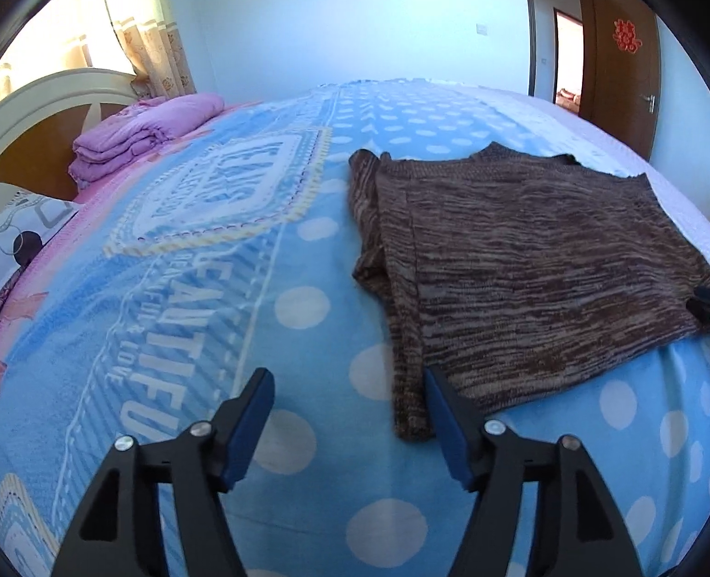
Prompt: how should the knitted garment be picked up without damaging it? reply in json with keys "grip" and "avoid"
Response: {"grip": "pinch a full fold of the fabric gently and lift slowly", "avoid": "tugging on single threads or stretching the knit"}

Prompt: How much distance separates the camera from the surface at [551, 133]?
Response: 39.4 cm.

Prompt: Compute the norm of the vector from the surface at [321, 248] to the surface at [236, 101].
Response: 224.5 cm.

Prompt: From this vantage point, how far off is the blue blanket at [307, 309]?
Response: 15.0 cm.

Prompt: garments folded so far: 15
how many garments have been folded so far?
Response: 15 garments

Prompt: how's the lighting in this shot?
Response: it's bright overall, with the window area at the top left looking washed out.

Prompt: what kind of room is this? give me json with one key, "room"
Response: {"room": "bedroom"}

Prompt: How far off is the brown knitted sweater at [528, 259] from whoever took this picture?
Response: 16.1 cm.

